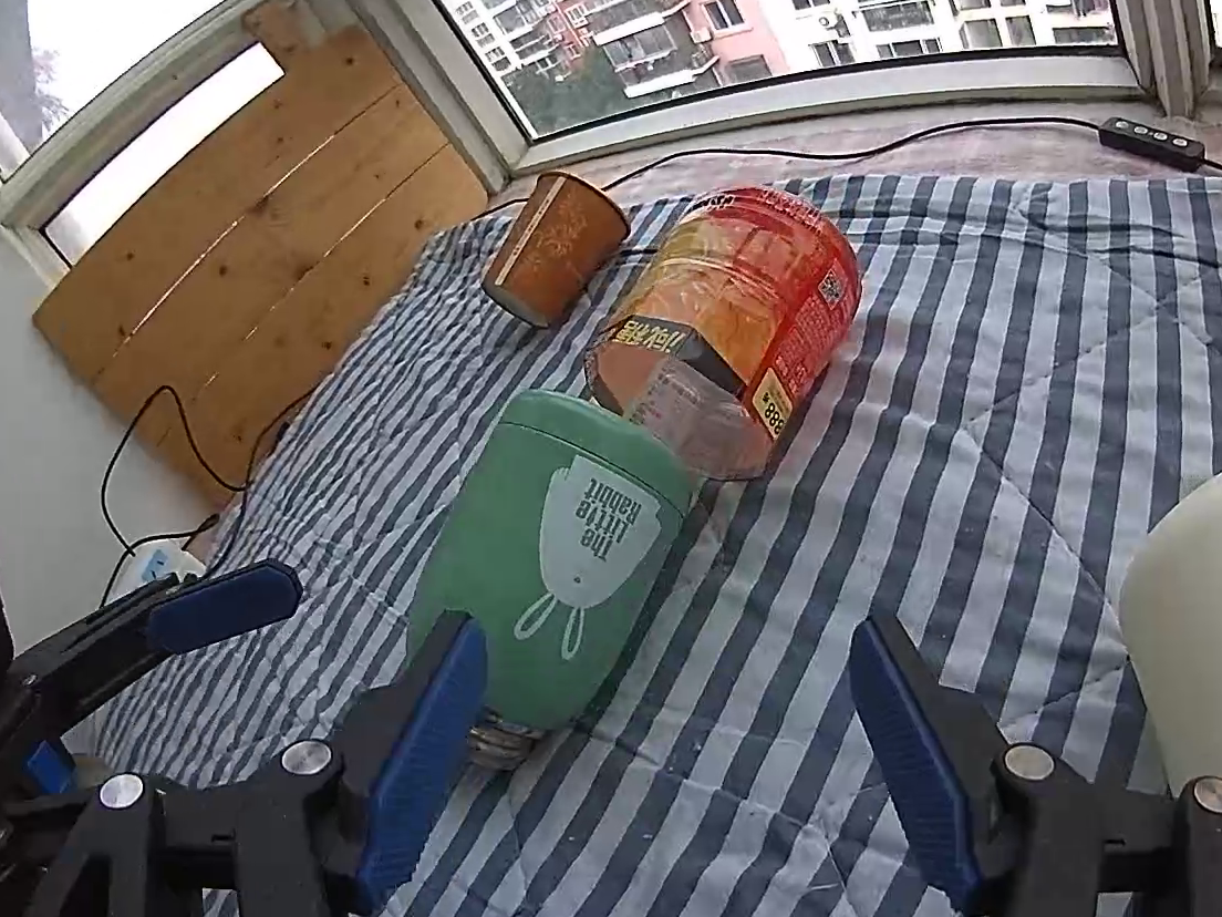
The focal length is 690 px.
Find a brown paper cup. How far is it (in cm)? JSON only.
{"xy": [566, 228], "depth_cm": 39.5}
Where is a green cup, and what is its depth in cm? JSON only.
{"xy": [560, 528], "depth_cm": 18.8}
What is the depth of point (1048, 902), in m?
0.049
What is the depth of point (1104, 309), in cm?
23.0
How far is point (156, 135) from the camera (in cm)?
49.0
